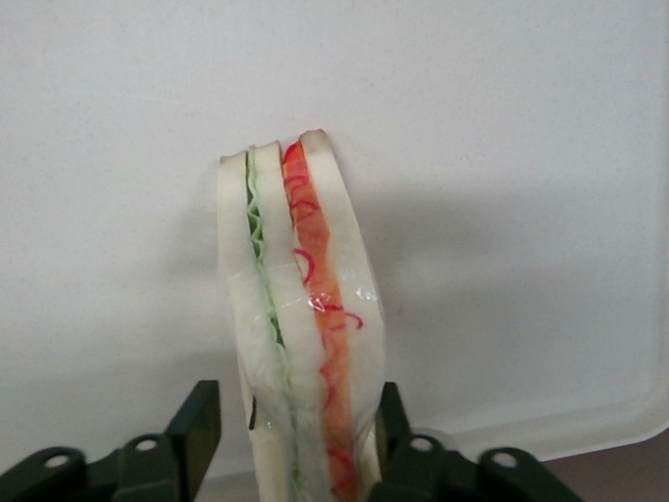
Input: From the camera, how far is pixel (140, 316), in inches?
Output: 8.2 in
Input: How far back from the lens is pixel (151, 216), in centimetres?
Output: 19.8 cm
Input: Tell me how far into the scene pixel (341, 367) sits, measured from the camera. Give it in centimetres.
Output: 13.8 cm
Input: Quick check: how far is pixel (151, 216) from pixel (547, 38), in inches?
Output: 7.5 in
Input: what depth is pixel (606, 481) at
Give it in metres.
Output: 0.259 m
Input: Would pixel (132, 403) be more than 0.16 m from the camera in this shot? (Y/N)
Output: Y
